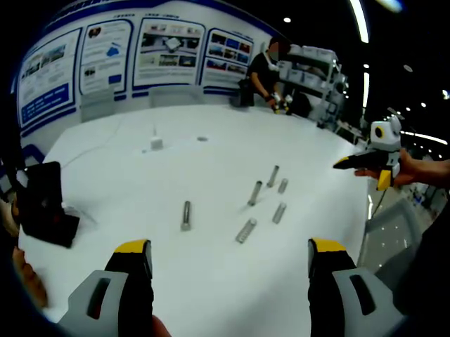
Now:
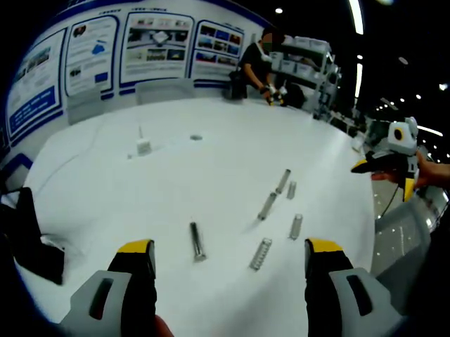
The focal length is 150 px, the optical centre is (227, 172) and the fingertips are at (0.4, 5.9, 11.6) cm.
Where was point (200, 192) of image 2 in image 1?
[200, 182]
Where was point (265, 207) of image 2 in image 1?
[253, 194]
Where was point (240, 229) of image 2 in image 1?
[230, 212]
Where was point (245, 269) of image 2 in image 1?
[231, 243]
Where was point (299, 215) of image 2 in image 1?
[283, 204]
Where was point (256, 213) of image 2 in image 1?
[247, 200]
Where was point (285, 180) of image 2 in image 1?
[275, 175]
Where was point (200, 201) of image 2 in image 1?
[199, 189]
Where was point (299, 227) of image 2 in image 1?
[282, 213]
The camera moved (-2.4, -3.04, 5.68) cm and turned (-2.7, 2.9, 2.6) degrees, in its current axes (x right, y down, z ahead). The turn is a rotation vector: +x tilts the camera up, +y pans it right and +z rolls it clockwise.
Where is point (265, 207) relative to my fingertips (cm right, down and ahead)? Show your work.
Same point in image 1: (253, 194)
Lens distortion: too large to triangulate
Estimated depth ≈ 23.2 cm
Right of the camera ≈ 6.1 cm
Down from the camera ≈ 5.7 cm
From the fingertips = (right, down, depth) - fingertips = (6.1, 5.7, 23.2) - (0.4, 5.9, 11.6) = (5.7, -0.2, 11.6) cm
Would closing now pinch that exact spot? no
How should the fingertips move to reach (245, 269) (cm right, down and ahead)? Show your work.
Same point in image 1: (231, 243)
Lens distortion: too large to triangulate
Estimated depth ≈ 17.2 cm
Right of the camera ≈ 2.4 cm
Down from the camera ≈ 13.4 cm
From the fingertips = (right, down, depth) - fingertips = (2.4, 13.4, 17.2) - (0.4, 5.9, 11.6) = (2.0, 7.5, 5.6) cm
Would closing now pinch that exact spot? no
